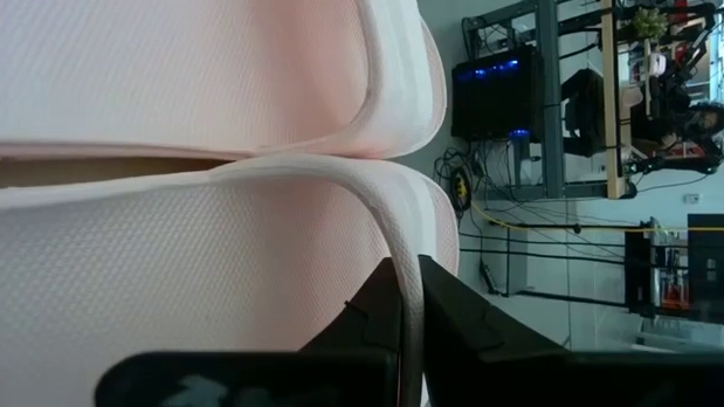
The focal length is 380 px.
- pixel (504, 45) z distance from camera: 2.47 m.
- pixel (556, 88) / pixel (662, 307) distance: 1.42 m.
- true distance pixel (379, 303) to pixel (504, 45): 2.78 m.
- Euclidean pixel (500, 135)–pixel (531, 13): 0.80 m.
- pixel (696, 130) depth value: 2.26 m.
